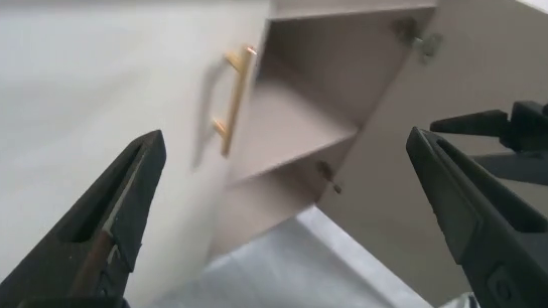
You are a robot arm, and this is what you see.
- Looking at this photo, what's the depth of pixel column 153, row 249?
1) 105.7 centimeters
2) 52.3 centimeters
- 2)
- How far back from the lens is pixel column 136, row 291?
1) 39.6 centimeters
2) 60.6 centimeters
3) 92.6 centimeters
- 2)
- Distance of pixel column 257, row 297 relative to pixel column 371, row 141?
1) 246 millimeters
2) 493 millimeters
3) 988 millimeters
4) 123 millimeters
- 2)
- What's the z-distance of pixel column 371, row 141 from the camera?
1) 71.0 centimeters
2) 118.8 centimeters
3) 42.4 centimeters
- 1)
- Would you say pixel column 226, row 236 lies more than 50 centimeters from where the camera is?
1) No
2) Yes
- 2)
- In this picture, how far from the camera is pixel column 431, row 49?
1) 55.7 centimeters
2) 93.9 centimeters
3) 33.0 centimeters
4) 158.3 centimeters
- 1)
